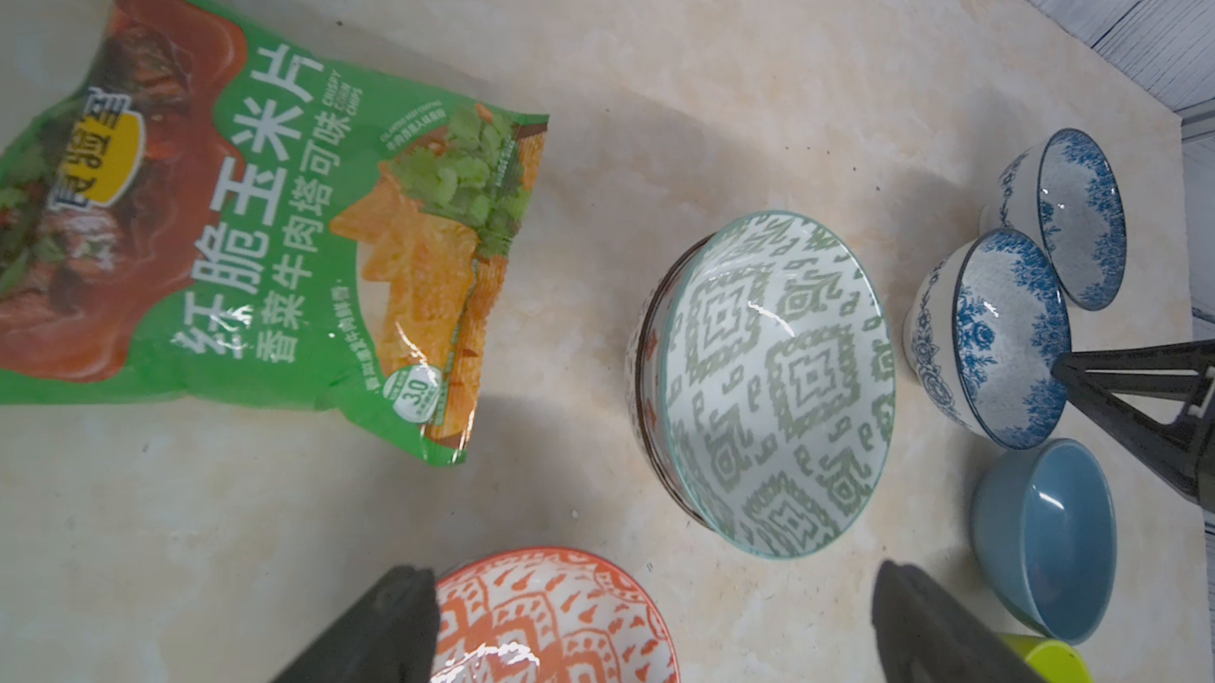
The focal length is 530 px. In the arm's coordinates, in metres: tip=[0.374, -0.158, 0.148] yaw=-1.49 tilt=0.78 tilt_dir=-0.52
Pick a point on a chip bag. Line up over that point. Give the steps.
Chip bag: at (217, 247)
Spot straight below the gripper: (471, 458)
Offset right in the picture: about -0.081 m
Offset up in the picture: about 0.067 m
Picture right, in the arm's axes = (cos(yaw), sin(yaw)) = (cos(-1.49), sin(-1.49)) = (0.081, -0.997)
Picture up, in the arm's axes = (-sin(yaw), cos(yaw)) = (0.997, 0.081)
Move = offset right * picture right + offset up * picture up = -0.081 * (0.081, -0.997) + 0.067 * (0.997, 0.081) = (0.060, 0.086) m
Target = tip + move = (0.374, -0.158) + (0.060, 0.086) = (0.434, -0.072) m
Distance to move = sqrt(0.060^2 + 0.086^2) = 0.105 m
Lined up to begin with (within 0.02 m)? 0.105 >= 0.02, so no
